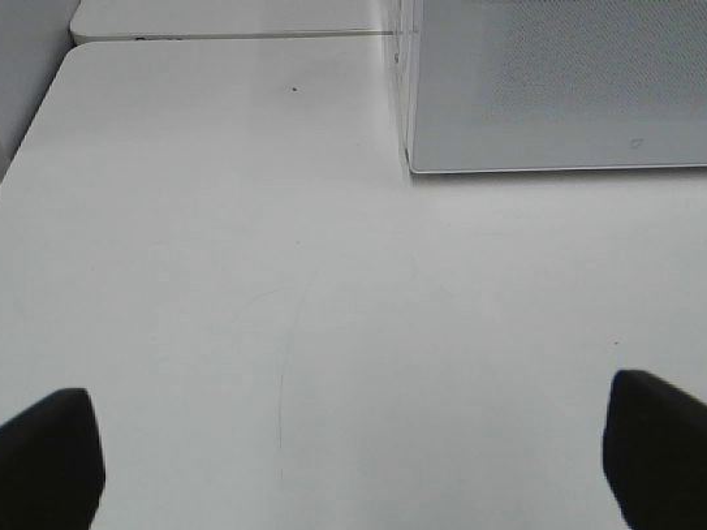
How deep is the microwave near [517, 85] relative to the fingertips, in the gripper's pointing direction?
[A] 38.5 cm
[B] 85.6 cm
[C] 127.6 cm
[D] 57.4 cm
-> [A]
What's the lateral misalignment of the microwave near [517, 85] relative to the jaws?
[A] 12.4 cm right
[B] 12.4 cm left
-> [A]
